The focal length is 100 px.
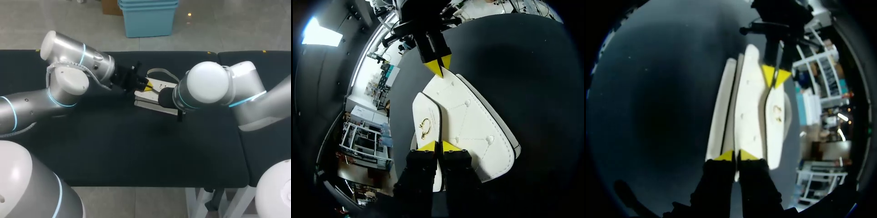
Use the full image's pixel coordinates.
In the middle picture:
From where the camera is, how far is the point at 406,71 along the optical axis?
2.514 feet

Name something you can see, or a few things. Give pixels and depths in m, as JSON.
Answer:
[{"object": "white quilted leather bag", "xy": [475, 122], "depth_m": 0.105}]

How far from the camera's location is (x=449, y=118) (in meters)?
0.136

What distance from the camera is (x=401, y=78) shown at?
0.843m

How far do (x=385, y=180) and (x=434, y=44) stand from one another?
4.328m

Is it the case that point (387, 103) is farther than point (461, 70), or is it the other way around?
point (387, 103)

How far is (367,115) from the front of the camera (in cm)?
359.6

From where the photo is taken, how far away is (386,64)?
400.7cm

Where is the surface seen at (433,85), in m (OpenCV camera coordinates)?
(-0.009, -0.045, 0.184)

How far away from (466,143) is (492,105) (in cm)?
7.4

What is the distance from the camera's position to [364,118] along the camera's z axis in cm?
331.7

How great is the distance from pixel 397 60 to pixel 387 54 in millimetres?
723

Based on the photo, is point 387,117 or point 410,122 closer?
point 410,122

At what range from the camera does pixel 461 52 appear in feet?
0.788

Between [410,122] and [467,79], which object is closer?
[467,79]

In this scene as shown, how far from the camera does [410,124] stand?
13.11 inches

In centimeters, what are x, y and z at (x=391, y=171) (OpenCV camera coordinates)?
(-156.9, 212.9, 241.6)

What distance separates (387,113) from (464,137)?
213.48 inches
